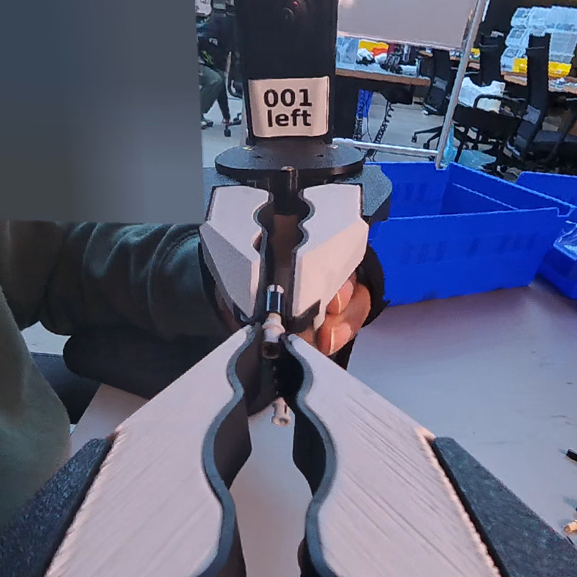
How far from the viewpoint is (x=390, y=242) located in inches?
20.61

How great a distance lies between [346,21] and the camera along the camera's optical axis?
8.071 ft

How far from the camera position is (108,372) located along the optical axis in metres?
0.389

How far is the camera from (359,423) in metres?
0.097

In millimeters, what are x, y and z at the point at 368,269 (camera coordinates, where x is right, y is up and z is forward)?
(35, 6, 237)

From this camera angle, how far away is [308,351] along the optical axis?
0.404ft

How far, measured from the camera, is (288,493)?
1.016 ft

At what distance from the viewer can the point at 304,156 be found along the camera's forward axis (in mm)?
271

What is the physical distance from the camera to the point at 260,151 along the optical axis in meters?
0.283

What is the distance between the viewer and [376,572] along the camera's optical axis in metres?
0.065
